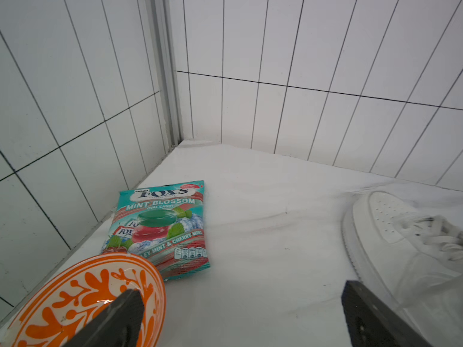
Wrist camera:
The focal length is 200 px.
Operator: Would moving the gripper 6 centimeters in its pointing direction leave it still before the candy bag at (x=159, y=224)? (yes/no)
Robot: Yes.
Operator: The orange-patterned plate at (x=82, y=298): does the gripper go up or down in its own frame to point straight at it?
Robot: Down.
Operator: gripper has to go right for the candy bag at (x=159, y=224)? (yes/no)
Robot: No.
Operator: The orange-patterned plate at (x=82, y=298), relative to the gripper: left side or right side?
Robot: Left.
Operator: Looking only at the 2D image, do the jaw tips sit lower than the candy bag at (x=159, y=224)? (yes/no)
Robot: Yes.
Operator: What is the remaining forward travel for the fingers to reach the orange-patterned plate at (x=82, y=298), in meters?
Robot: About 0.057 meters.
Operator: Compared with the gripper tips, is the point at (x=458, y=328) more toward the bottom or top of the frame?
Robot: Bottom.
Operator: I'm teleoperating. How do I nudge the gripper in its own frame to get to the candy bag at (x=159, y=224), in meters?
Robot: Left: 0.089 meters; down: 0.073 meters; forward: 0.142 meters.
